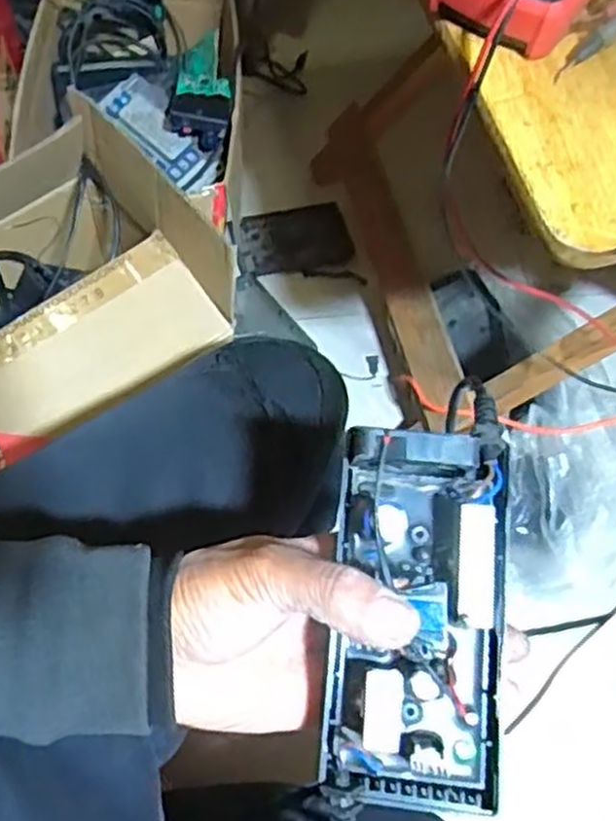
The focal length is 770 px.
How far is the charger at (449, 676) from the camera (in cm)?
32.3
